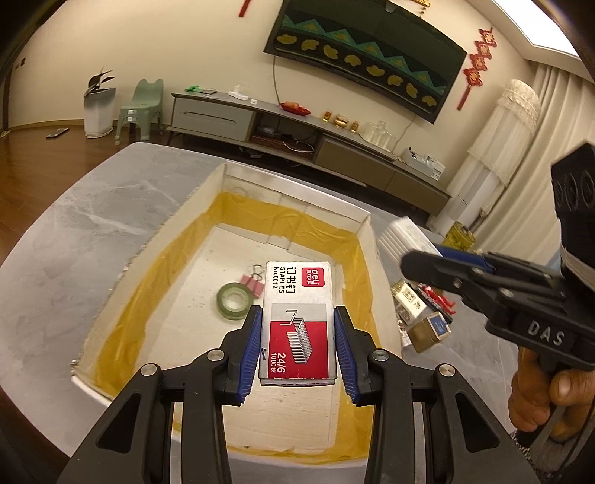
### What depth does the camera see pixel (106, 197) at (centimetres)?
Close to 32.5 centimetres.

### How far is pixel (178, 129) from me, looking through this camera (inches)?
Depth: 52.6 inches.

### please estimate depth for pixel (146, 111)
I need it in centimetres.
Maybe 117.9 centimetres.

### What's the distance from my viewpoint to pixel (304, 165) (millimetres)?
It's about 1769 millimetres away.

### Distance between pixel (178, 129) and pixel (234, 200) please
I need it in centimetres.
It comes to 151.5 centimetres.

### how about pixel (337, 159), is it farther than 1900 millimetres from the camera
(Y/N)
N.

